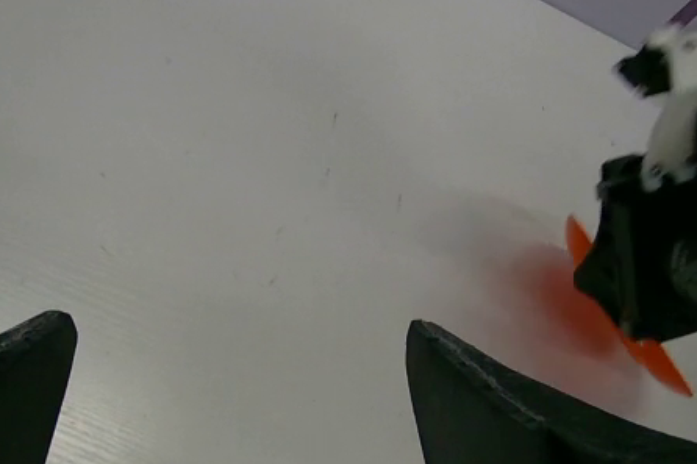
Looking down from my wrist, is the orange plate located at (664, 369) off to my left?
No
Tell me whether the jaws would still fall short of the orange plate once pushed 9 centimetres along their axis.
Yes
